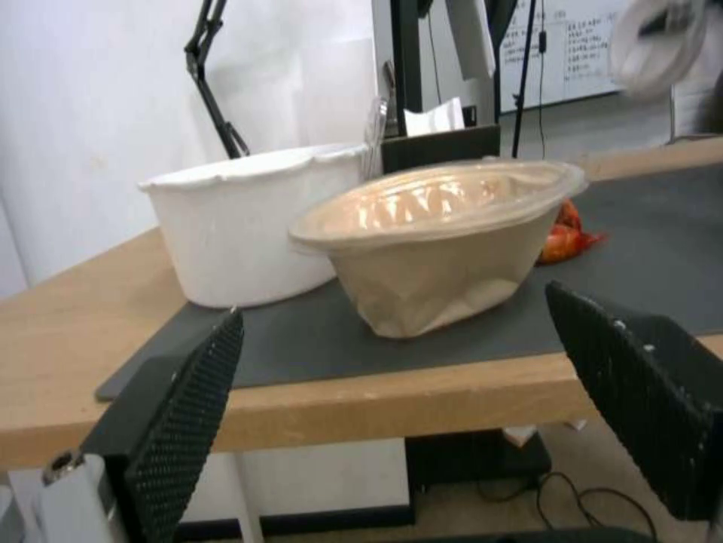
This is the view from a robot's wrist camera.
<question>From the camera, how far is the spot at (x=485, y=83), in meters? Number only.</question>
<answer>2.441</answer>
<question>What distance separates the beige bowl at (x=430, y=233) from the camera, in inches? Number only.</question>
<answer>7.2</answer>
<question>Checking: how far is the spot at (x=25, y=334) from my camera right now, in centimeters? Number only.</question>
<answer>35.3</answer>
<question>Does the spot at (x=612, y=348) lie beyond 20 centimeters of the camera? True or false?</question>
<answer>false</answer>
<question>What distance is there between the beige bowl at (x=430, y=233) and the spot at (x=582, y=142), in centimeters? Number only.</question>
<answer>295.0</answer>
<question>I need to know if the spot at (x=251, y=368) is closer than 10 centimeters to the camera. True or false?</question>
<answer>false</answer>
